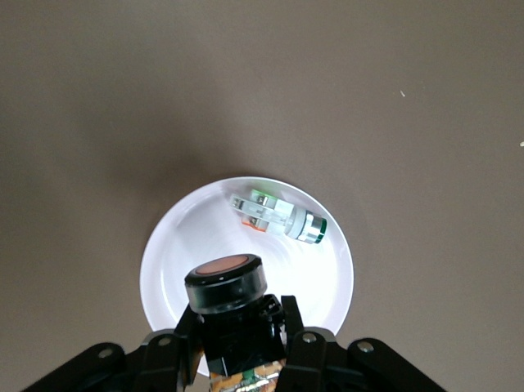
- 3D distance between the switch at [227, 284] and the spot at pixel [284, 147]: 7.1 in
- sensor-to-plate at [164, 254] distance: 11.0 in
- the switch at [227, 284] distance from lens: 4.9 in
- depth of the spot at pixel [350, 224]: 11.6 in
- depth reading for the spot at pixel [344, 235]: 11.6 in
